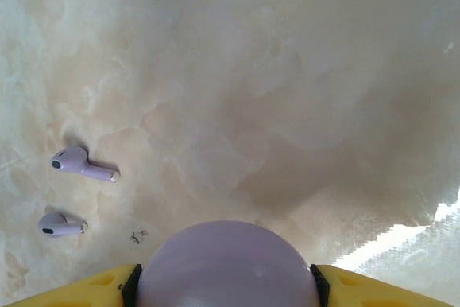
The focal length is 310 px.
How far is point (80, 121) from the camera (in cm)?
15.1
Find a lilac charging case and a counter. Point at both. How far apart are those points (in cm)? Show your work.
Lilac charging case: at (227, 271), depth ≈ 7.4 cm
Counter: at (305, 80), depth ≈ 9.8 cm
Difference in the image plane ≈ 5.7 cm
Depth difference = 9.8 - 7.4 = 2.4 cm
Total distance = sqrt(difference in the image plane^2 + depth difference^2) = sqrt(5.7^2 + 2.4^2) = 6.2 cm
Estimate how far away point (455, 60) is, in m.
0.08
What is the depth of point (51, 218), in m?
0.18
